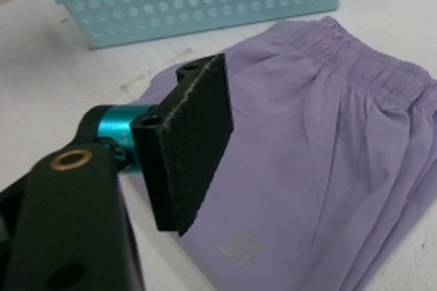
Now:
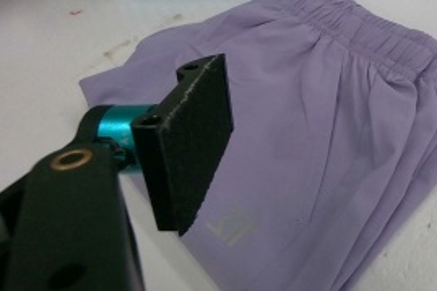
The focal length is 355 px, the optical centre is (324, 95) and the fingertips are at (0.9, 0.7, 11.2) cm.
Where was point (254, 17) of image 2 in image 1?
[259, 51]
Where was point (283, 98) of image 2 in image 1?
[286, 127]
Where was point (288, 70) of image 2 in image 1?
[291, 101]
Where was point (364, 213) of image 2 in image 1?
[362, 234]
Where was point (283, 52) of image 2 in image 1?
[286, 85]
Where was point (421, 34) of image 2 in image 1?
[413, 66]
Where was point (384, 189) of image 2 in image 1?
[380, 211]
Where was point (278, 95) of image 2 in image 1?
[282, 124]
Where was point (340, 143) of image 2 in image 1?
[339, 169]
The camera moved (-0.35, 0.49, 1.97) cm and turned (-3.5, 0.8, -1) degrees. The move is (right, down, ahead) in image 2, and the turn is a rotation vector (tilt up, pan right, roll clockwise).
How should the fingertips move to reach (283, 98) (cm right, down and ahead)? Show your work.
Match in image 1: (286, 127)
Lens distortion: small
With the camera's turn undone = (286, 127) rotated by (3.5, -0.8, 1) degrees = (281, 105)
Shift in y = 105 - 98 = 7 px, too small to triangulate
Depth ≈ 24.1 cm
Right of the camera = (x - centre x) × depth / focal length = (283 - 324) × 24.1 / 355 = -2.8 cm
Down from the camera = (y - centre y) × depth / focal length = (98 - 95) × 24.1 / 355 = 0.2 cm
Offset = (right, down, depth) - fingertips = (-2.8, 0.2, 24.1) - (0.9, 0.7, 11.2) = (-3.7, -0.5, 12.9) cm
Would the fingertips close on that exact spot? no
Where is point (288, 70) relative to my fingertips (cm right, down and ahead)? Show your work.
Match in image 1: (291, 101)
Lens distortion: small
With the camera's turn undone = (291, 101) rotated by (3.5, -0.8, 1) degrees = (286, 79)
Shift in y = 79 - 70 = 9 px, too small to triangulate
Depth ≈ 25.0 cm
Right of the camera = (x - centre x) × depth / focal length = (288 - 324) × 25.0 / 355 = -2.5 cm
Down from the camera = (y - centre y) × depth / focal length = (70 - 95) × 25.0 / 355 = -1.8 cm
Offset = (right, down, depth) - fingertips = (-2.5, -1.8, 25.0) - (0.9, 0.7, 11.2) = (-3.4, -2.5, 13.8) cm
Would the fingertips close on that exact spot? no
